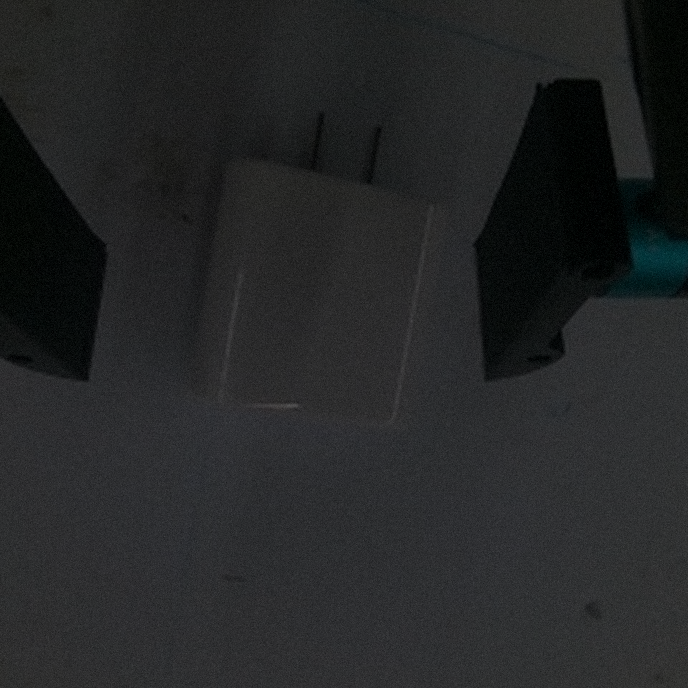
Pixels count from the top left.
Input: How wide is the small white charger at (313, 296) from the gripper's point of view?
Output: 4.6 cm
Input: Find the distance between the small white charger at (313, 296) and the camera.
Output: 12.6 cm
